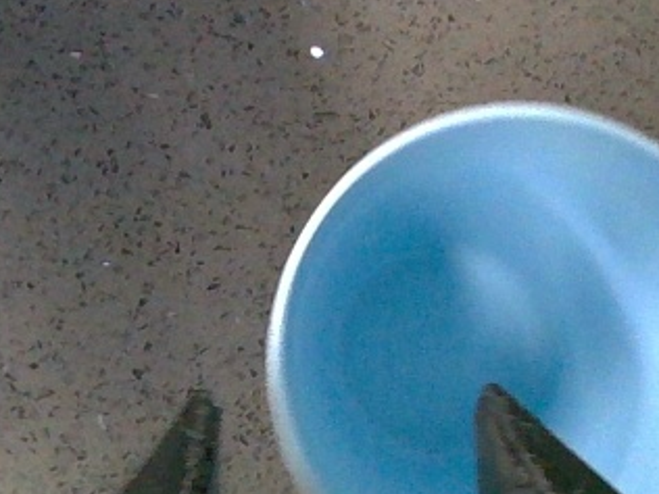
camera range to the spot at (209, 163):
0.230 m
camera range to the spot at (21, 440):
0.211 m
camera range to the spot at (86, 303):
0.219 m
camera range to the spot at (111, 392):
0.215 m
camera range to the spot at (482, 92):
0.242 m
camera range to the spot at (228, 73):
0.235 m
